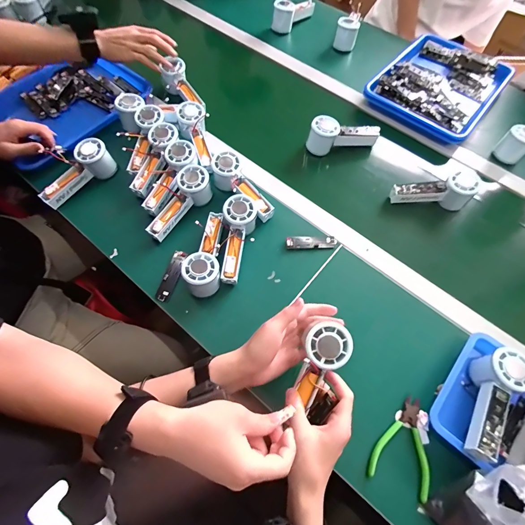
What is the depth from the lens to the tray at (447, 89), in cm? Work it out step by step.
Edge pixels: (390, 61), (488, 111)
True span parallel to the image plane ≈ 26.6 cm
Apparent span = √((488 − 390)² + (111 − 61)²) = 110 px
Focal length ≈ 310 px
Distance from the camera = focal length × true span / apparent span = 310 × 26.6 / 110 = 75.0 cm
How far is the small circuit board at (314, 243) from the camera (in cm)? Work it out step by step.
Edge pixels: (285, 243), (337, 243)
True span parallel to the image plane ≈ 9.5 cm
Apparent span = 337 − 285 = 52 px
Distance from the camera = focal length × true span / apparent span = 310 × 9.5 / 52 = 56.6 cm
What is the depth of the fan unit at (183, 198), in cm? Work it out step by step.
Edge pixels: (203, 167), (160, 242)
True span parallel to the image plane ≈ 16.1 cm
Apparent span = √((203 − 160)² + (242 − 167)²) = 86 px
Distance from the camera = focal length × true span / apparent span = 310 × 16.1 / 86 = 58.0 cm
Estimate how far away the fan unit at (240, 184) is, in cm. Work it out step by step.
Edge pixels: (215, 154), (263, 223)
True span parallel to the image plane ≈ 15.7 cm
Apparent span = √((263 − 215)² + (223 − 154)²) = 84 px
Distance from the camera = focal length × true span / apparent span = 310 × 15.7 / 84 = 57.9 cm
